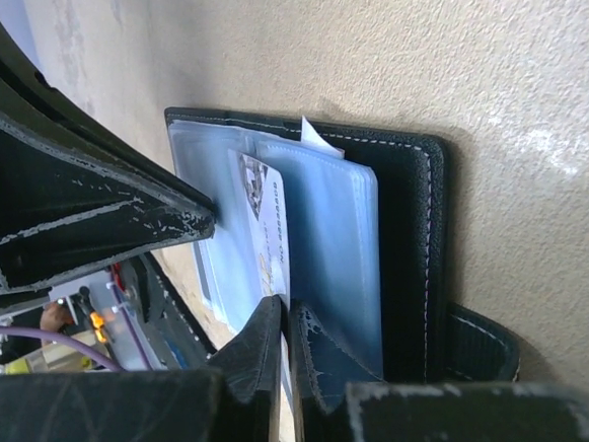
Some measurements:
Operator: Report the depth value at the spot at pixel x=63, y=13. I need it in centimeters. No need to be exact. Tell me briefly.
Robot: The spot at pixel x=63, y=13 has a depth from the camera of 35 cm.
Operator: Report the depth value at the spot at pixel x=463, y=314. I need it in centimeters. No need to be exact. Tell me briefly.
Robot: The spot at pixel x=463, y=314 has a depth from the camera of 10 cm.
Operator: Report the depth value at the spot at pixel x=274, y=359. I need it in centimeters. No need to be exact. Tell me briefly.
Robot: The spot at pixel x=274, y=359 has a depth from the camera of 9 cm.
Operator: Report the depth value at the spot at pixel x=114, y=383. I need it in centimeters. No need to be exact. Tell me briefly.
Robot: The spot at pixel x=114, y=383 has a depth from the camera of 3 cm.
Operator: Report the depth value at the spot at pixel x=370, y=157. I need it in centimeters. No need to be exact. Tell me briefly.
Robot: The spot at pixel x=370, y=157 has a depth from the camera of 11 cm.
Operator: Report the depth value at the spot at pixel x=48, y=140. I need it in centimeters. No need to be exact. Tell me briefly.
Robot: The spot at pixel x=48, y=140 has a depth from the camera of 14 cm.
